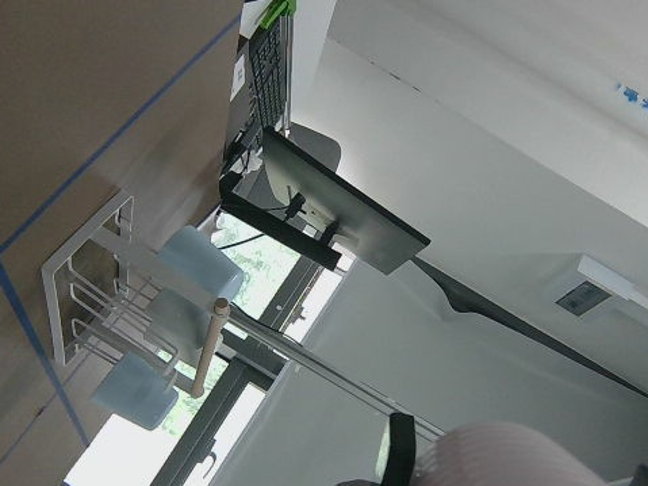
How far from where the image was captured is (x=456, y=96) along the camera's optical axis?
2.348 meters

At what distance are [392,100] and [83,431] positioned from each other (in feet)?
5.660

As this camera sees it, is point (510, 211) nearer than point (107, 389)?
No

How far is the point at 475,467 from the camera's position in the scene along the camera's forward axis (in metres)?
0.210

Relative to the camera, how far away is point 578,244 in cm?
249.8

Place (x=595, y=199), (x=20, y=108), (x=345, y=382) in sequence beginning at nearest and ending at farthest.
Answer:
(x=20, y=108) → (x=345, y=382) → (x=595, y=199)

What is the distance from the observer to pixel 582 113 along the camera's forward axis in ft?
7.974

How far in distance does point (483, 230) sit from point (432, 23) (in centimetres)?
87.4

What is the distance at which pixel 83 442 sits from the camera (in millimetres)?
1146

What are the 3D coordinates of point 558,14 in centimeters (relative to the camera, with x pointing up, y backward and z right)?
(92.4, -257.3, 94.7)

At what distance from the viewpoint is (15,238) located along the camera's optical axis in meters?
0.553

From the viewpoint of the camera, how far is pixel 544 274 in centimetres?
272.9

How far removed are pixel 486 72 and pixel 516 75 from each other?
12.1cm

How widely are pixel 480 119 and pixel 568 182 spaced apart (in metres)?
0.392

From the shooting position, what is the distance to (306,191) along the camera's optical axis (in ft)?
3.713

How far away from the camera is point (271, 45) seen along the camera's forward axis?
1.199 metres

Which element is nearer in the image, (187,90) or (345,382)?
(187,90)

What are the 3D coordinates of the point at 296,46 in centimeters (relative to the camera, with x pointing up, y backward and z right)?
(43.9, -143.5, -6.0)

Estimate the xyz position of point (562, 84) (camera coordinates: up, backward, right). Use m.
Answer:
(0.598, -2.395, 0.901)

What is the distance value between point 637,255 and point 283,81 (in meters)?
1.670

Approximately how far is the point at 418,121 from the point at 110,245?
1923 mm

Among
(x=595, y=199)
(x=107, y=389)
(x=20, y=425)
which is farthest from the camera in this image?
(x=595, y=199)

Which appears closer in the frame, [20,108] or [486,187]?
[20,108]
